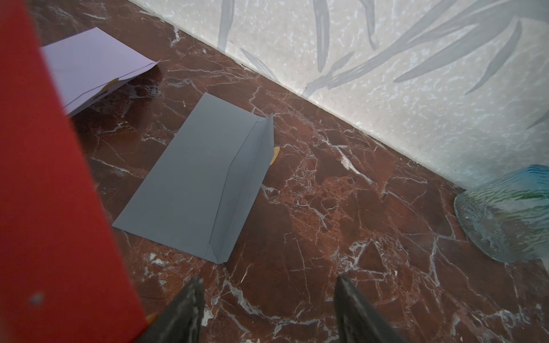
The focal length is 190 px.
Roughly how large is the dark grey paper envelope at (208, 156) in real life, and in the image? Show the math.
Real size ≈ 21.5 cm
Edge pixels: (168, 246), (232, 104)
Size in the image = √((232 − 168)² + (246 − 104)²) = 156 px
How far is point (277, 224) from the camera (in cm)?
24.4
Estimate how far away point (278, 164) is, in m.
0.291
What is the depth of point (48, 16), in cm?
29.4
